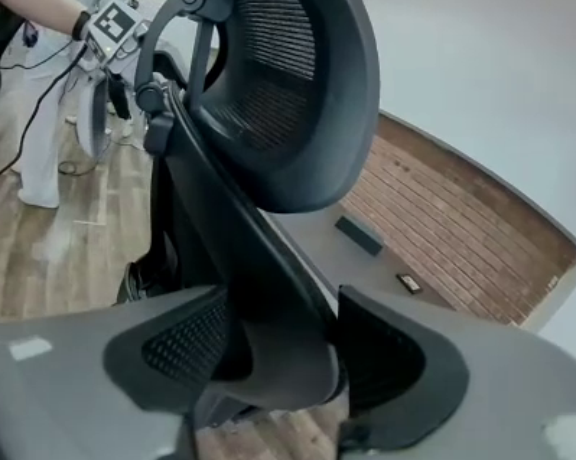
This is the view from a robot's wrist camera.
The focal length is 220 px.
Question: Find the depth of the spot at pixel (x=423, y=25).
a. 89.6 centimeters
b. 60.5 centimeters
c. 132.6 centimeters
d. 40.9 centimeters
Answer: a

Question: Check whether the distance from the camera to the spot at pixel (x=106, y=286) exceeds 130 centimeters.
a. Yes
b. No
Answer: b

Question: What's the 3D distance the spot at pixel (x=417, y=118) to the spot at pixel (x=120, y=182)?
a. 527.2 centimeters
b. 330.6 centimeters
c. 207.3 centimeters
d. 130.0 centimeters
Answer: c

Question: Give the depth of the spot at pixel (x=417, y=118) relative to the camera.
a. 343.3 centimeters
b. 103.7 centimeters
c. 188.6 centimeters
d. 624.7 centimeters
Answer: b

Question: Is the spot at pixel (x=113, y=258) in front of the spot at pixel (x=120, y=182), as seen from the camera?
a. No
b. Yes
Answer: b

